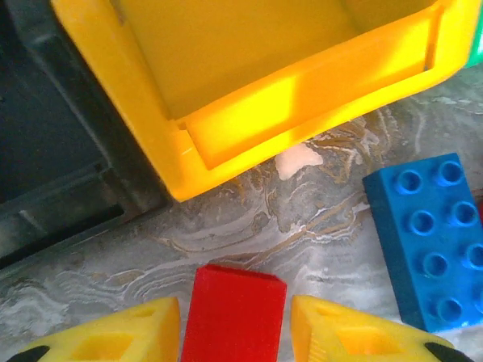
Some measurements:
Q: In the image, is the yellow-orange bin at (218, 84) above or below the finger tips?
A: The yellow-orange bin at (218, 84) appears above the finger tips in the image.
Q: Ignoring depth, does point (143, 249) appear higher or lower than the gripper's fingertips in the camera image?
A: Point (143, 249) is higher in the camera image.
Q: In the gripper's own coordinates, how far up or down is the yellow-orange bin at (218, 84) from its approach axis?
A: It's 5.4 cm up in the gripper's frame.
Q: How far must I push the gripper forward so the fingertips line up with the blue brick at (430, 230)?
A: Something like 3.1 cm.
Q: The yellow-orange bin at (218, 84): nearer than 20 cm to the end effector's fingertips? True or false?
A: true
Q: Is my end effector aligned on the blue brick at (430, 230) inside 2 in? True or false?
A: false
